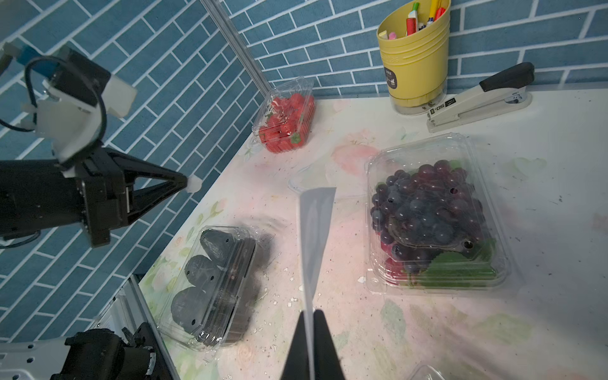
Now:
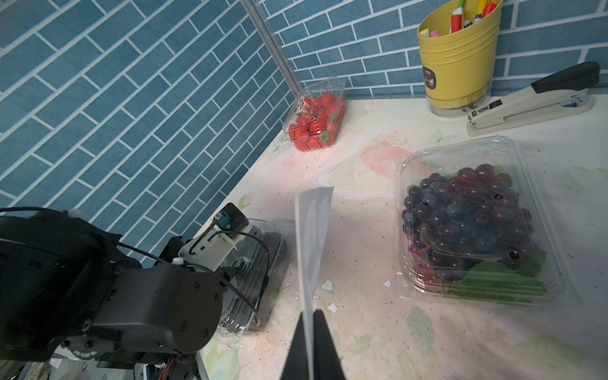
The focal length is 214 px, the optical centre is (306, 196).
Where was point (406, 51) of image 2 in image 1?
[368, 52]
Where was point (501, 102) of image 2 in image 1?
[455, 100]
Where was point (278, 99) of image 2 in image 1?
[247, 100]
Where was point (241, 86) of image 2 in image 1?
[206, 88]
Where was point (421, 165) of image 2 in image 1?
[388, 162]
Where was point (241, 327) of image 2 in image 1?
[219, 339]
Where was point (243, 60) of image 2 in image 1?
[207, 61]
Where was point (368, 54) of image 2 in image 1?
[333, 54]
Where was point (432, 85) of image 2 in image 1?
[394, 85]
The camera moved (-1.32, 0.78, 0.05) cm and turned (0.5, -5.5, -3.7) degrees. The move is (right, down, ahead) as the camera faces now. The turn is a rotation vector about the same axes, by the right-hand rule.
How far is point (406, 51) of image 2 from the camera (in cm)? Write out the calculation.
Match in image 1: (368, 52)
Lens distortion: small, but non-square pixels can throw off triangulation
Estimated depth ~ 49.0 cm
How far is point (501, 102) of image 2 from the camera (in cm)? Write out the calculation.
Match in image 1: (455, 100)
Lens distortion: small
Corrected for the turn = (455, 100) rotated by (-0.5, 5.5, 3.7) degrees = (494, 106)
Disparity in x = 494 - 501 = -7 px, too small to triangulate
Estimated depth ~ 35.8 cm
